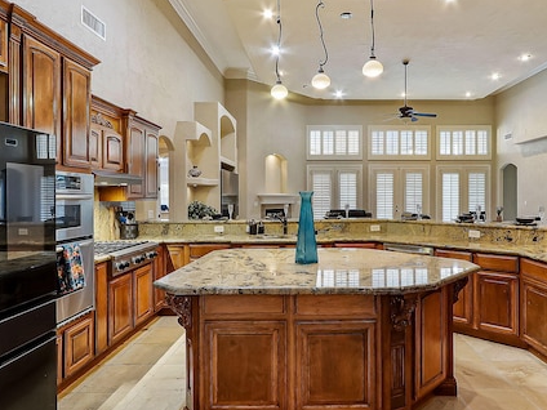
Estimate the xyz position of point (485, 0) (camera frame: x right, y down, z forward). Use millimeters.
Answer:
(2604, -2513, 4657)

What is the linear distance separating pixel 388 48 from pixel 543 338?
4.83 meters

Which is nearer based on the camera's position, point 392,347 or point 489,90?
point 392,347

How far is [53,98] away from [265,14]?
3.45 meters

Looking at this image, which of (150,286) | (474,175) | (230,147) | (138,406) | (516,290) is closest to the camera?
(138,406)

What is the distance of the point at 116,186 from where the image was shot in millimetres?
4513

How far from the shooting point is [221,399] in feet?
8.14

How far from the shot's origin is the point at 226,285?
2297 mm

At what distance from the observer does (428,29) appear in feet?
18.2

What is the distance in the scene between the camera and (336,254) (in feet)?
10.8

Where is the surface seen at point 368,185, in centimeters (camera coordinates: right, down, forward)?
(256, -54, 1071)

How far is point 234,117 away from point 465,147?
606 cm

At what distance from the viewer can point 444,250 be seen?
4182 millimetres

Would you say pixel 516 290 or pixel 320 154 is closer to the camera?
pixel 516 290

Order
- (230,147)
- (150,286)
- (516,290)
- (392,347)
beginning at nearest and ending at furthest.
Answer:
(392,347), (516,290), (150,286), (230,147)

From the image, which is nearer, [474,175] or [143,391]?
[143,391]

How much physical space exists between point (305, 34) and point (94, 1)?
2.85m

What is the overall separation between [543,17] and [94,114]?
5.58 metres

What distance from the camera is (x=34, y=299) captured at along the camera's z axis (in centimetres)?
235

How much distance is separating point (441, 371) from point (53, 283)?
8.39 ft

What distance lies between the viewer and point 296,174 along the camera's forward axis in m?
10.5

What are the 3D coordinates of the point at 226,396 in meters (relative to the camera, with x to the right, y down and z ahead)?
(-0.26, 1.11, 2.48)

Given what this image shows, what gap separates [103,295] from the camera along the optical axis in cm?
368
